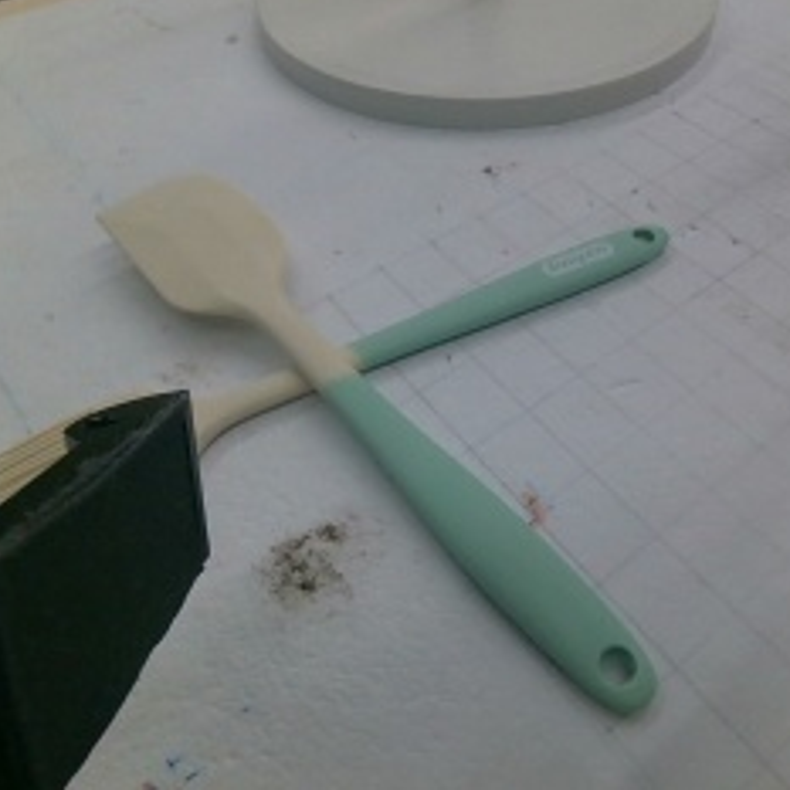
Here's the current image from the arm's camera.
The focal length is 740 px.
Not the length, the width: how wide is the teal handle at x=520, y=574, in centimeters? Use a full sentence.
The width of the teal handle at x=520, y=574 is 1.8 cm.
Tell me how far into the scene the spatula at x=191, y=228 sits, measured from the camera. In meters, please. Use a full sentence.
The distance between the lens and the spatula at x=191, y=228 is 0.223 m.
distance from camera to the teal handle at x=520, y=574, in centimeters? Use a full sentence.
The teal handle at x=520, y=574 lies at roughly 16.1 cm from the camera.
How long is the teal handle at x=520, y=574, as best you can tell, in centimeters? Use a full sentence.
At full length, the teal handle at x=520, y=574 measures close to 10.6 cm.
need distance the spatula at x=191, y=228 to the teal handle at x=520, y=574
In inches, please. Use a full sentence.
As the crow flies, the spatula at x=191, y=228 to the teal handle at x=520, y=574 is 5.7 in.
